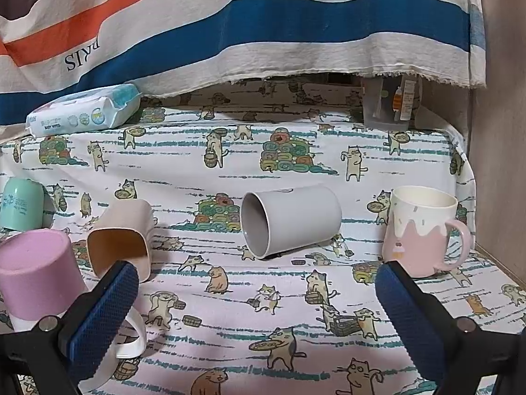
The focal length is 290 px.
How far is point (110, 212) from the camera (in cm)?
31.1
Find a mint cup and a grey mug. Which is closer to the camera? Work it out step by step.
Mint cup: at (20, 204), depth: about 35.8 cm
Grey mug: at (290, 222), depth: about 32.1 cm
Compare the depths: 32.1 < 35.8
Answer: grey mug
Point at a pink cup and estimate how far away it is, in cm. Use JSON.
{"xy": [34, 276], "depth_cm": 11.4}
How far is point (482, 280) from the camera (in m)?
0.258
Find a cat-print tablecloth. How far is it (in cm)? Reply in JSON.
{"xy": [257, 332], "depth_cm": 22.3}
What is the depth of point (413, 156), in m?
0.390
